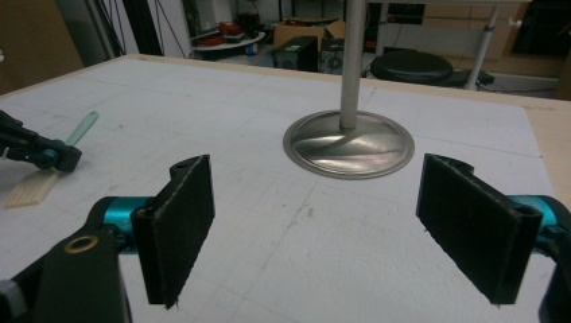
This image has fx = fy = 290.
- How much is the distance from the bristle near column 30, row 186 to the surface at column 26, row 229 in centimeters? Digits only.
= 7.1
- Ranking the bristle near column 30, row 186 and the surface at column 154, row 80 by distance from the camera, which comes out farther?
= surface at column 154, row 80
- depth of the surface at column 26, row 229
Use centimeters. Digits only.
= 25.2
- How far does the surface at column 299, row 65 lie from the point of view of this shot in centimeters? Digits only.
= 176.5
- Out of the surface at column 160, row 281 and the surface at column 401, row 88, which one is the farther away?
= surface at column 401, row 88
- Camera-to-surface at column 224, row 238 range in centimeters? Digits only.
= 23.2
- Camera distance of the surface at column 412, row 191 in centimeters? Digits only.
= 26.4
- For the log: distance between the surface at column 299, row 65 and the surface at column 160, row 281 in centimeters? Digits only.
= 180.7
